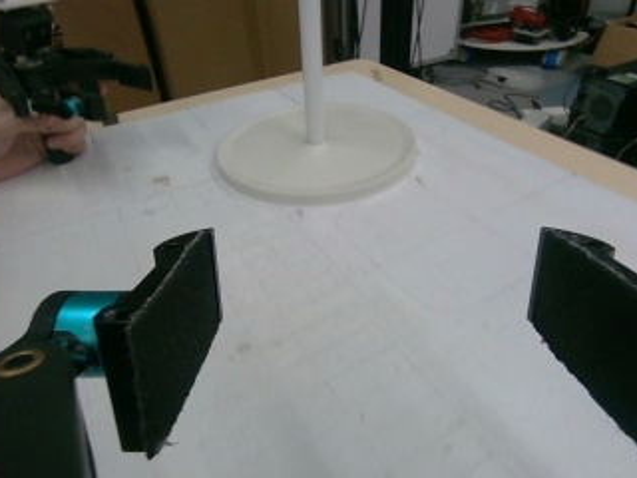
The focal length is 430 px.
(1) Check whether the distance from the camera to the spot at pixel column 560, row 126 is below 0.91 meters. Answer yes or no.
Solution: No.
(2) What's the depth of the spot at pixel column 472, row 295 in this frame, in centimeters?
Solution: 28.7 centimeters.
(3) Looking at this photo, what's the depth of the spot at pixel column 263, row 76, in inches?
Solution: 75.1 inches.
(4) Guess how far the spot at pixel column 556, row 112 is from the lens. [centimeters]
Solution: 200.2 centimeters.
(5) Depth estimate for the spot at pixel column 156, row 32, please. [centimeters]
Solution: 166.0 centimeters.
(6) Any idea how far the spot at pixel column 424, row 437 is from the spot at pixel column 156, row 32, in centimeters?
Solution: 182.6 centimeters.
